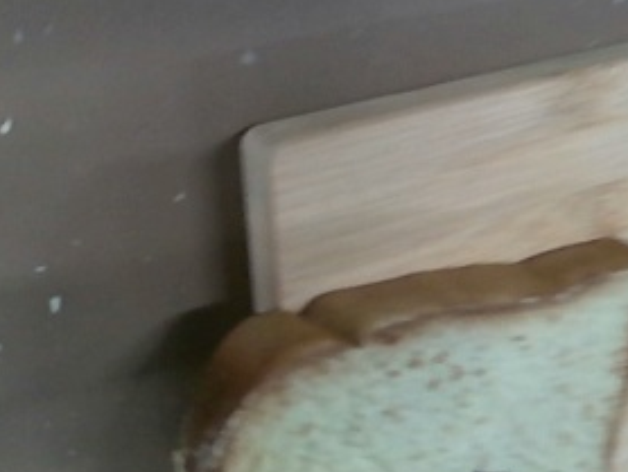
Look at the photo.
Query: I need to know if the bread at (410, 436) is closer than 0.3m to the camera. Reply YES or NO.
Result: YES
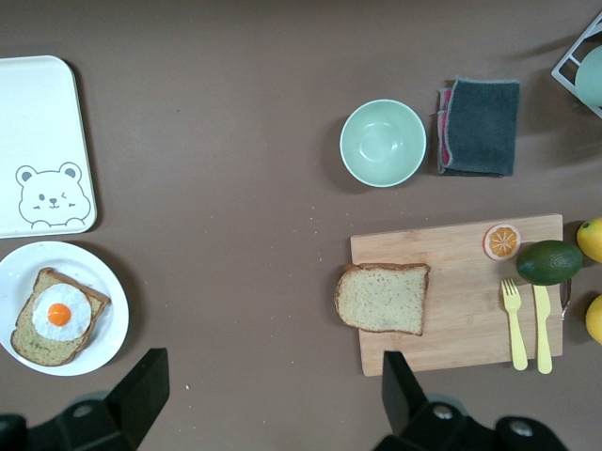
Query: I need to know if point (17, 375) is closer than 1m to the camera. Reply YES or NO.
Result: YES
